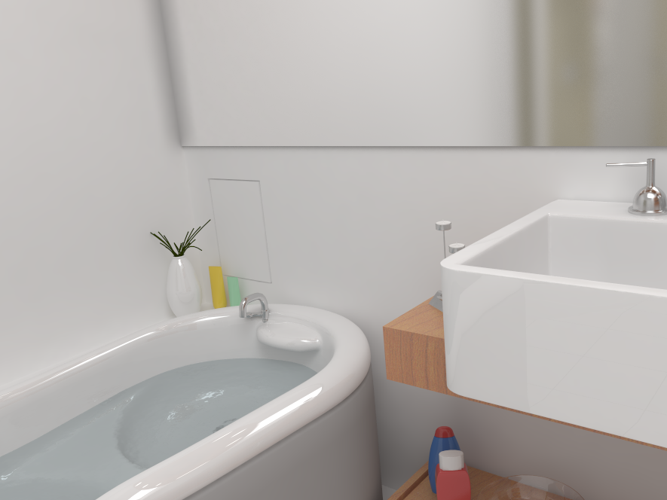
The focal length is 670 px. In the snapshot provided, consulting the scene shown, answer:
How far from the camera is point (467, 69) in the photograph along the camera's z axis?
1.52 meters

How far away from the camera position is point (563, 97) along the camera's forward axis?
4.59 feet

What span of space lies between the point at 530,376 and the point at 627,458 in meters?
0.71

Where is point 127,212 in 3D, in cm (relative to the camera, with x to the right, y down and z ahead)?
(-64, -12, 210)

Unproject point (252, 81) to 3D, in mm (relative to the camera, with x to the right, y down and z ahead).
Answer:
(-238, -493, 1956)

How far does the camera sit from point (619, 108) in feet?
4.37

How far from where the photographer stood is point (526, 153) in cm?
149

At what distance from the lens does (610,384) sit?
0.93 metres

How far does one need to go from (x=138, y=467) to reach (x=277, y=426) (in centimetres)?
36

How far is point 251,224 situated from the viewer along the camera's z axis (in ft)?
6.99

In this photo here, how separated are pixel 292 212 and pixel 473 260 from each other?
0.97 meters

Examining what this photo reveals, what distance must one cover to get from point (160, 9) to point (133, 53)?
0.59 feet

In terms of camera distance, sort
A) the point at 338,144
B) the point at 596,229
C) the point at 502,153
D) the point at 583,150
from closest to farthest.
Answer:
the point at 596,229 < the point at 583,150 < the point at 502,153 < the point at 338,144

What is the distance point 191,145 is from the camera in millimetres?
2204

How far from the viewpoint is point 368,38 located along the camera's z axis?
167 centimetres

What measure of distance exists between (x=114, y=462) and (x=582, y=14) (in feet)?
4.58

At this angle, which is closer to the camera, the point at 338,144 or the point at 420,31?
the point at 420,31

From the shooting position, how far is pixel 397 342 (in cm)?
140

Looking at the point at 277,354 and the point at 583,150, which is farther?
the point at 277,354

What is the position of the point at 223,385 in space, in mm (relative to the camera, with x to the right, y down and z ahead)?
(-302, 372, 1855)

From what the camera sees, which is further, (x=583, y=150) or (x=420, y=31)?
(x=420, y=31)

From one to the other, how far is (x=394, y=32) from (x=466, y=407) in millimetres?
989

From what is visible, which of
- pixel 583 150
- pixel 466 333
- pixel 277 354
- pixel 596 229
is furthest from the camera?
pixel 277 354
